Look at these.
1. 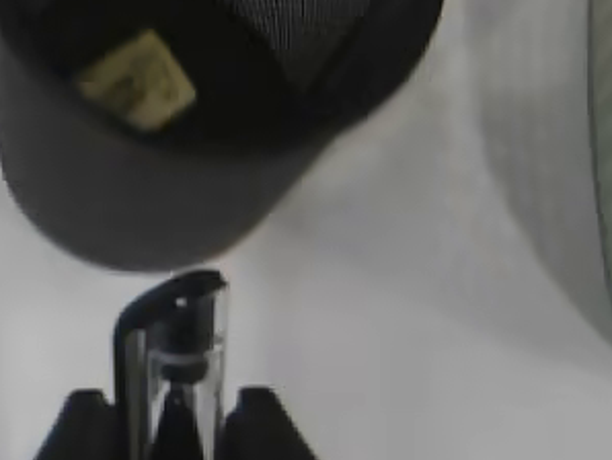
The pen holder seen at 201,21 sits 257 mm from the camera.
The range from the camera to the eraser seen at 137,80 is 245 mm.
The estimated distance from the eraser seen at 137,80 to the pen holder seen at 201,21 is 26 mm.
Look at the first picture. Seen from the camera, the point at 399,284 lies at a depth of 275 mm.
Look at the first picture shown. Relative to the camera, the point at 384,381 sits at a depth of 268 mm.
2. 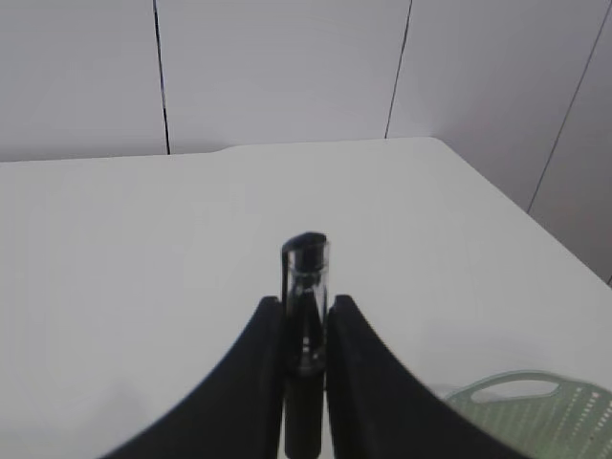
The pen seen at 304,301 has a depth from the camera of 109 mm.
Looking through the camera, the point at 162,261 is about 543 mm away.
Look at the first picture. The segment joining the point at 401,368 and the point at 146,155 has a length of 129 mm.
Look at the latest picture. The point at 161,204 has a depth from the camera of 638 mm.
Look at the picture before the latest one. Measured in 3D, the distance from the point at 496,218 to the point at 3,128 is 140 mm.
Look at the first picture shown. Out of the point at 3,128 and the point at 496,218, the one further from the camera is the point at 496,218.
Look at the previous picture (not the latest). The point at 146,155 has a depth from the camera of 161 mm.
